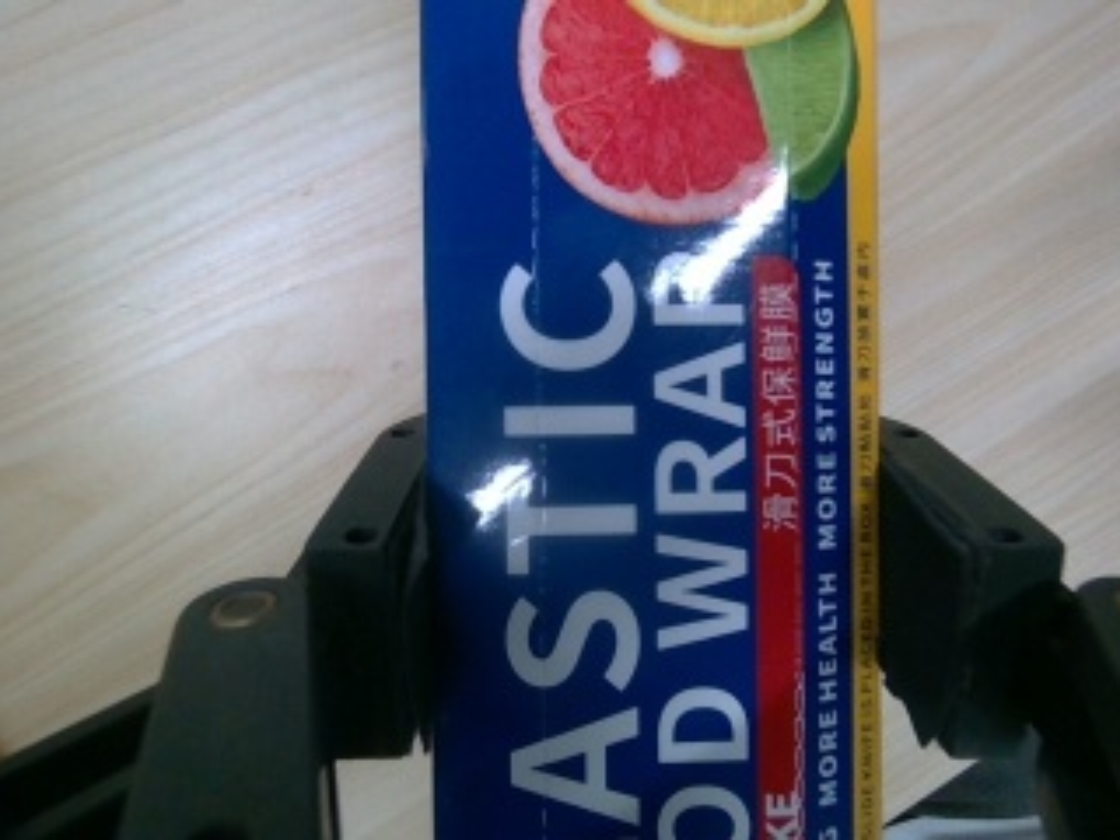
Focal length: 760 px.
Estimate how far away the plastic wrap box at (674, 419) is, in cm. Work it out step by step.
Actual size ≈ 4.9 cm
Edge pixels: (430, 423), (874, 416)
Size in the image = √((874 − 430)² + (423 − 416)²) = 444 px
Distance = focal length × actual size ÷ size in the image = 760 × 4.9 ÷ 444 = 8.4 cm
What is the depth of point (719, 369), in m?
0.083
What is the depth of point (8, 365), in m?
0.204
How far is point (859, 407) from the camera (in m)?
0.084
